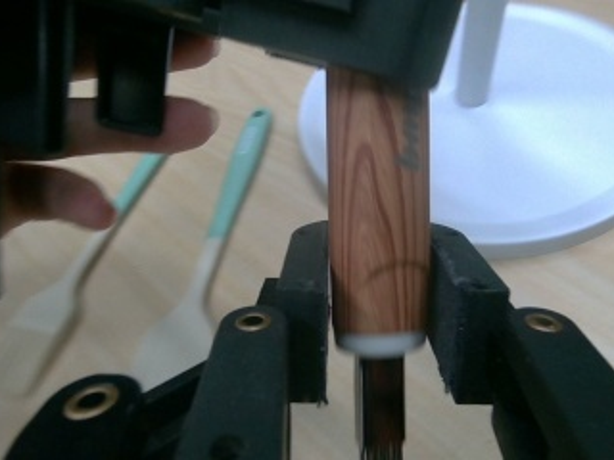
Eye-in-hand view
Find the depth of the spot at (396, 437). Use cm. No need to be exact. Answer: 8 centimetres
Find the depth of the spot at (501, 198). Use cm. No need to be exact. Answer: 20 centimetres
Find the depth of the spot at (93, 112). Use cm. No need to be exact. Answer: 12 centimetres
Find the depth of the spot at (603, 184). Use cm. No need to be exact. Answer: 19 centimetres
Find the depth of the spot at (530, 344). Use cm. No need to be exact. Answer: 6 centimetres
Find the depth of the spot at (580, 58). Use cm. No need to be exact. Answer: 24 centimetres
